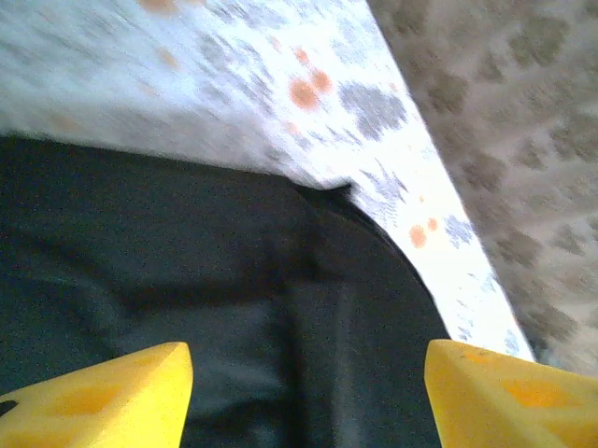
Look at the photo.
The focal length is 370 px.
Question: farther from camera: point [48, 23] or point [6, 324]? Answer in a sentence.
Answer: Point [48, 23] is the more distant one.

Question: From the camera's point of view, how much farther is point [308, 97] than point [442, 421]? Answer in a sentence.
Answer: Depth difference is 355 millimeters.

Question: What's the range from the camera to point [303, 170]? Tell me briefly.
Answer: Roughly 407 millimeters from the viewpoint.

